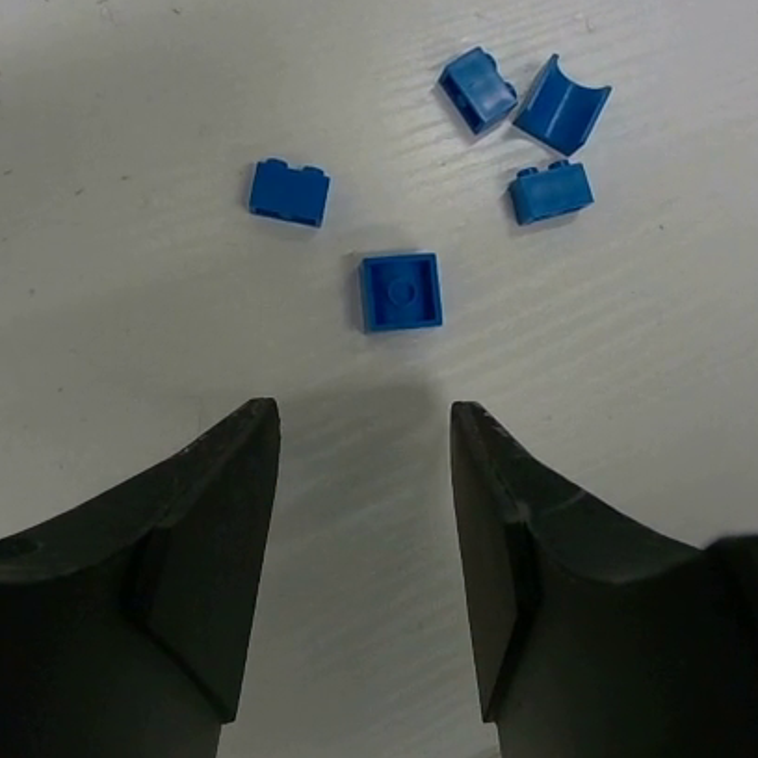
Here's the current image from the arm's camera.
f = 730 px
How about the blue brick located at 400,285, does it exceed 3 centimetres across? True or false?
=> false
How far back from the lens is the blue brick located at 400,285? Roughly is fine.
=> 16 centimetres
